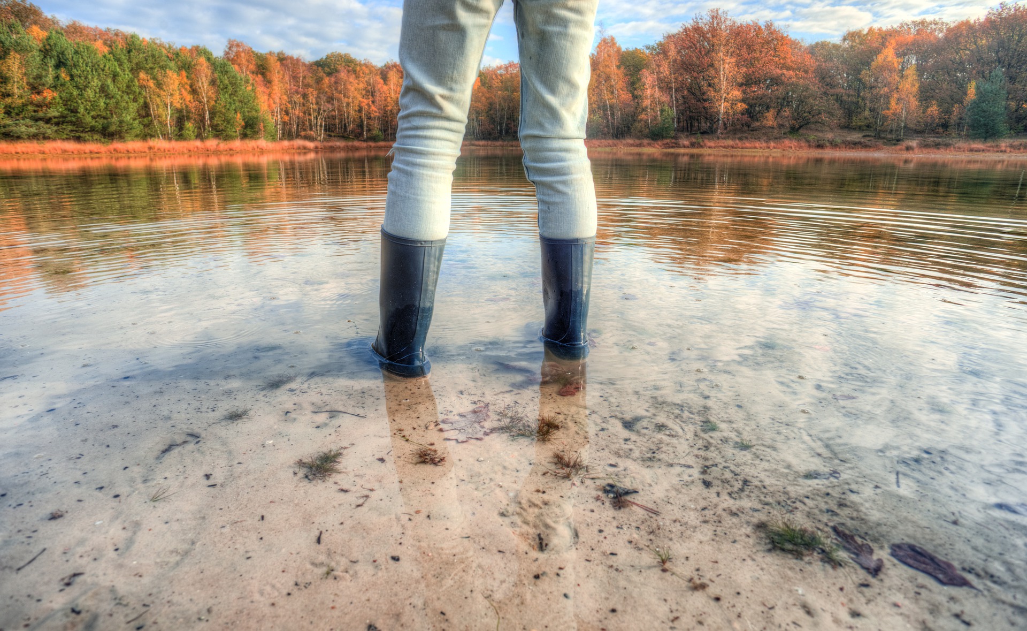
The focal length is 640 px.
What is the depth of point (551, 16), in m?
1.288
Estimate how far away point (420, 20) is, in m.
1.245
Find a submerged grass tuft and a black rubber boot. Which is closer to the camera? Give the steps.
Submerged grass tuft: pixel (802, 541), depth: about 85.9 cm
Black rubber boot: pixel (406, 303), depth: about 134.5 cm
Comparison: 85.9 < 134.5
Answer: submerged grass tuft
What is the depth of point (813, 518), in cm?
90.1
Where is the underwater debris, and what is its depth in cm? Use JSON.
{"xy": [929, 564], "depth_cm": 82.7}
